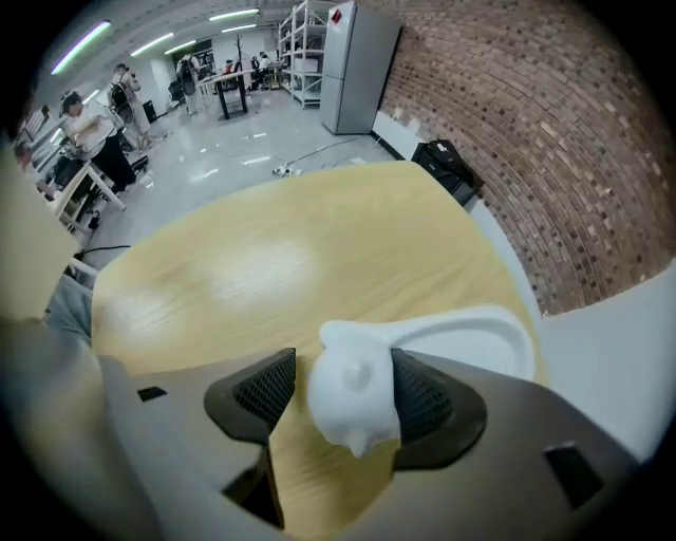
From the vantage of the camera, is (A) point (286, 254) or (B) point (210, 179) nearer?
(A) point (286, 254)

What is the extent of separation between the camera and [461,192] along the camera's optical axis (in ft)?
2.786

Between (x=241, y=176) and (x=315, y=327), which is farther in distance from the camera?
(x=241, y=176)

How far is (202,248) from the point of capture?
0.143 meters

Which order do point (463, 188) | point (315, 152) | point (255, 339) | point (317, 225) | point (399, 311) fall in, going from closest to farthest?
1. point (255, 339)
2. point (399, 311)
3. point (317, 225)
4. point (463, 188)
5. point (315, 152)

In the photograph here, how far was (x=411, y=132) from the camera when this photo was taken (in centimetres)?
124.2

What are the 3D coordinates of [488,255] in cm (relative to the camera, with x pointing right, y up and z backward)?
(22.7, 2.6, -19.1)

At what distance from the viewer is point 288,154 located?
4.353 feet

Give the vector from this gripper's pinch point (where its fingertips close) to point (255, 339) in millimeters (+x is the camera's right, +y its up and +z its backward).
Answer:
(-65, -5, -15)

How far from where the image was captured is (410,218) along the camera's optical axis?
0.195m

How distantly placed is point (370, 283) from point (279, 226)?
0.113 m

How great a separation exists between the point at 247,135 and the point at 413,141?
1896 millimetres

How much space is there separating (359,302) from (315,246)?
0.070m

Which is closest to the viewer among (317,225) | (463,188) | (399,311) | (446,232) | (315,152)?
(399,311)

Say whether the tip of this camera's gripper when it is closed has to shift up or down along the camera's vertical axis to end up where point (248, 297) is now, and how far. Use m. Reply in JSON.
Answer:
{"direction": "up", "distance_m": 0.030}

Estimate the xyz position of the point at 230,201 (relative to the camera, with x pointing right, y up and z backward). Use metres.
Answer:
(-0.138, 0.090, -0.171)

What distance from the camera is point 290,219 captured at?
168 mm

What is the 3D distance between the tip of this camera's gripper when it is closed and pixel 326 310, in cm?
3.7

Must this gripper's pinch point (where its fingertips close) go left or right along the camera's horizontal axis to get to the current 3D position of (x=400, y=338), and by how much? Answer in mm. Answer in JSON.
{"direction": "right", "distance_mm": 47}

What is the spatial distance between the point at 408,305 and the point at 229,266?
0.179 meters

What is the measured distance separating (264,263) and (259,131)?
239.3cm

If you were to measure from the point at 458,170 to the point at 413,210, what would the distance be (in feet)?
3.026

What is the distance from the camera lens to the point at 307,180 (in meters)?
0.196

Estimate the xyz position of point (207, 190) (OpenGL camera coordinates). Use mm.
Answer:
(-1128, 696, -1046)

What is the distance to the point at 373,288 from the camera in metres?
0.148

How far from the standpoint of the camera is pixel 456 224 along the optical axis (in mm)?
206
